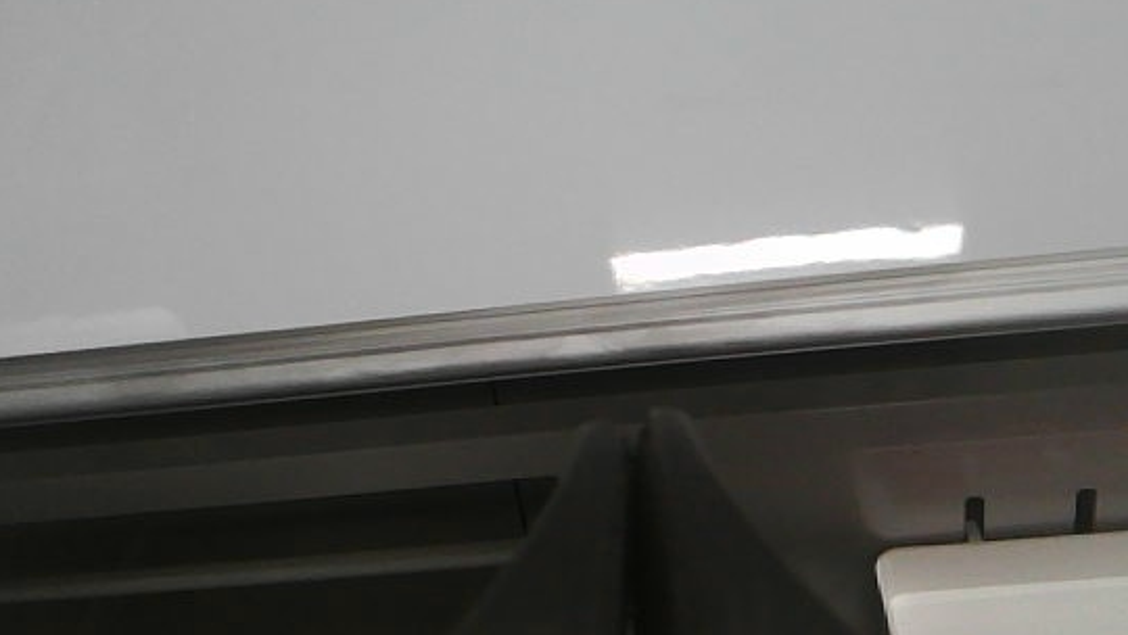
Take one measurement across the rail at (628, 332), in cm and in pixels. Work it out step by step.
True size ≈ 1.9 cm
Edge pixels: (625, 297), (631, 361)
Size in pixels = √((631 − 625)² + (361 − 297)²) = 64 px
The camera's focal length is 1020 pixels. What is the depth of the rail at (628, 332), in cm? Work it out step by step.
Depth = focal length × true size / size in pixels = 1020 × 1.9 / 64 = 30.3 cm
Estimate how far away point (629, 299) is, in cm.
30.6
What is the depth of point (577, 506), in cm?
9.1
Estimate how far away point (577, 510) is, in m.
0.091
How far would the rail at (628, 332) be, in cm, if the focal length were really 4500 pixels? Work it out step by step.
Depth = focal length × true size / size in pixels = 4500 × 1.9 / 64 = 133.6 cm
